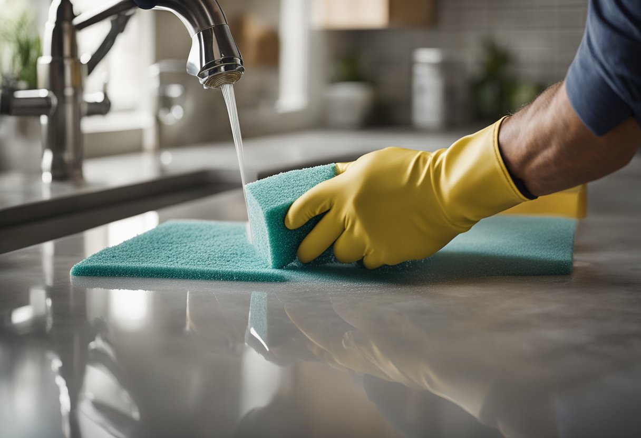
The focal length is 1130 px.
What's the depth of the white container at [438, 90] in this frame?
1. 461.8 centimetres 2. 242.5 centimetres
2. 242.5 centimetres
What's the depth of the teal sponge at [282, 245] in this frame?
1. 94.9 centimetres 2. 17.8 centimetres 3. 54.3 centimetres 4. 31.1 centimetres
1. 94.9 centimetres
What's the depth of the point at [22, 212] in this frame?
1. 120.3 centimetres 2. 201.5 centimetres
1. 120.3 centimetres
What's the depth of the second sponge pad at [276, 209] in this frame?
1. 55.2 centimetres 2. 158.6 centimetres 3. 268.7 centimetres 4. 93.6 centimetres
4. 93.6 centimetres
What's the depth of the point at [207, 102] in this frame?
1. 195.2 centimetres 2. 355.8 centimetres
1. 195.2 centimetres
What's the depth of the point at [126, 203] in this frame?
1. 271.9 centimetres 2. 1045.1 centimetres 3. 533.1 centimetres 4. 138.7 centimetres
4. 138.7 centimetres
